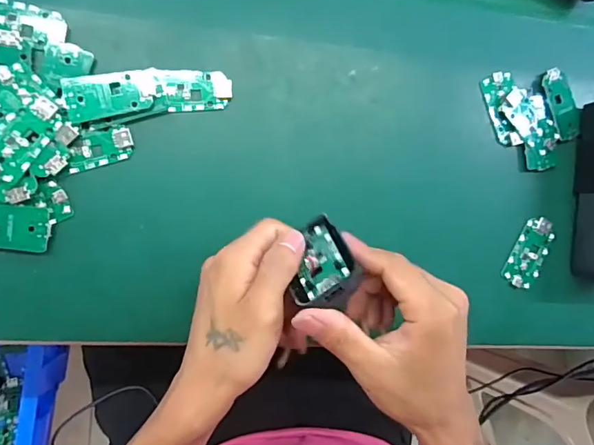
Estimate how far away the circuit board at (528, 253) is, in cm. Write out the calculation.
Edges: (545, 217), (513, 287)
Physical size ≈ 6.9 cm
Size in pixels = √((545 − 513)² + (287 − 217)²) = 77 px
Focal length ≈ 450 px
Depth = focal length × physical size / size in pixels = 450 × 6.9 / 77 = 40.3 cm
